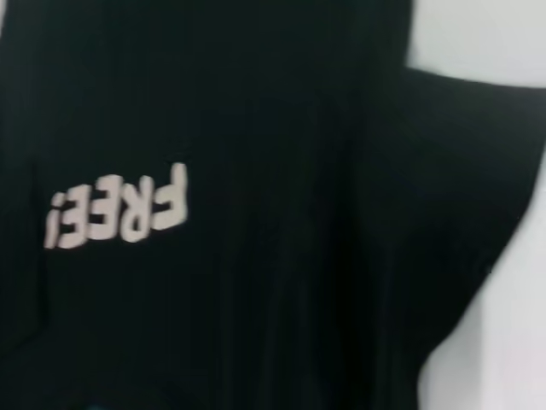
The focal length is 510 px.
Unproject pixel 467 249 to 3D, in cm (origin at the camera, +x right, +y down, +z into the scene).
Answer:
(9.1, 2.1, 25.1)

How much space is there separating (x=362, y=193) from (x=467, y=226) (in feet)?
0.200

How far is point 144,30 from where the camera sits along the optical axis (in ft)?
1.502

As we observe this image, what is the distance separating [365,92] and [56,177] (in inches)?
12.57

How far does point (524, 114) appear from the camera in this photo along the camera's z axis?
0.249m

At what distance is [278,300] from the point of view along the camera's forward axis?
0.310m

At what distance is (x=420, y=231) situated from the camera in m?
0.267

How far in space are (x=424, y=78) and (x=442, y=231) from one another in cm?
8.6

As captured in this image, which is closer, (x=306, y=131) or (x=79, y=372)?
(x=306, y=131)

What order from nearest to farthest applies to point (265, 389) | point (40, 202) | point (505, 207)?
point (505, 207) < point (265, 389) < point (40, 202)

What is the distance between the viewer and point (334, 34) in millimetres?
329

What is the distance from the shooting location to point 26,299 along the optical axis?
1.539ft

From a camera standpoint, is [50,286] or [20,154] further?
[20,154]

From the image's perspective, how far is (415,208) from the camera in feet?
0.889

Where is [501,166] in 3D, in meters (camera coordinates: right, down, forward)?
(0.107, -0.019, 0.250)

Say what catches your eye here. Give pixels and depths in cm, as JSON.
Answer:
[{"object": "shirt", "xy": [281, 128], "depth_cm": 33.9}]

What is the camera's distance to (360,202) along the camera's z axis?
29.0cm

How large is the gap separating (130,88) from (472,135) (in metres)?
0.302
